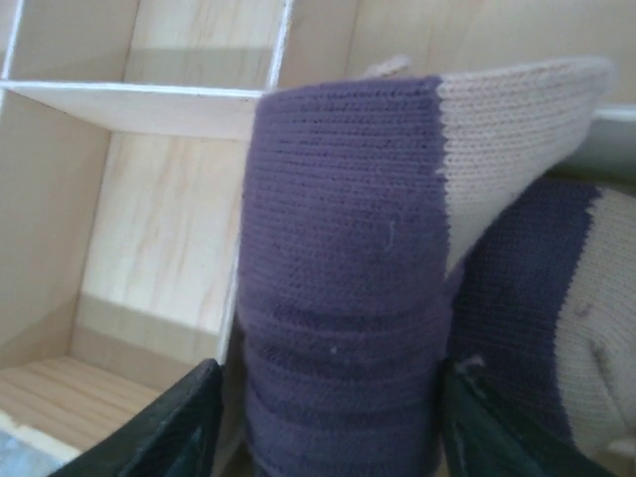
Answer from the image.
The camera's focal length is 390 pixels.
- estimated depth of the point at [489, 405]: 6.8 cm
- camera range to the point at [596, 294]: 9.3 cm
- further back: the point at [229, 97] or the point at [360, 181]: The point at [229, 97]
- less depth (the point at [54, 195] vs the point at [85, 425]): The point at [85, 425]
